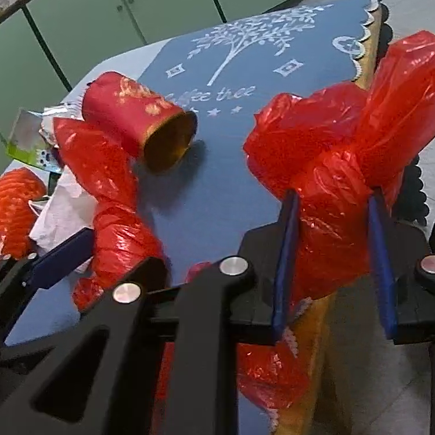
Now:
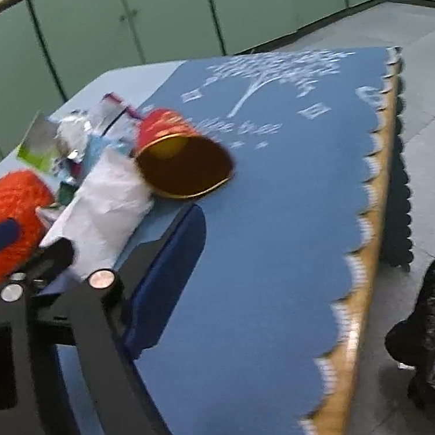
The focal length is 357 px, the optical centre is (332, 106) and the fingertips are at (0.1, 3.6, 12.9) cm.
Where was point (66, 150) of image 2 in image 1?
[51, 141]
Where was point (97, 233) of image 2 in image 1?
[77, 217]
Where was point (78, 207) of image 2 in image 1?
[58, 195]
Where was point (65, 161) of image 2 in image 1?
[51, 152]
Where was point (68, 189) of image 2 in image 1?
[56, 179]
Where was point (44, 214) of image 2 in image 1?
[35, 206]
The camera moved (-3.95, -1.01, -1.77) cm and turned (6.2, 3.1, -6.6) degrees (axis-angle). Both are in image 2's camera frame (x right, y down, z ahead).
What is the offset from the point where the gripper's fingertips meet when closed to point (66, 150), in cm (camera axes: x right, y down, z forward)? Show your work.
Same point in image 1: (51, 141)
Lens distortion: too large to triangulate
Depth ≈ 24.4 cm
Right of the camera ≈ -23.1 cm
Down from the camera ≈ 3.8 cm
From the fingertips = (right, down, depth) - fingertips = (-23.1, 3.8, 24.4) - (0.1, 3.6, 12.9) = (-23.2, 0.2, 11.5) cm
Between the fingers? no
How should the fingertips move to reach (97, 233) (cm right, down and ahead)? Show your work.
Same point in image 1: (77, 217)
Lens distortion: too large to triangulate
Depth ≈ 20.3 cm
Right of the camera ≈ -16.9 cm
Down from the camera ≈ 9.1 cm
From the fingertips = (right, down, depth) - fingertips = (-16.9, 9.1, 20.3) - (0.1, 3.6, 12.9) = (-17.0, 5.5, 7.4) cm
Between the fingers? no
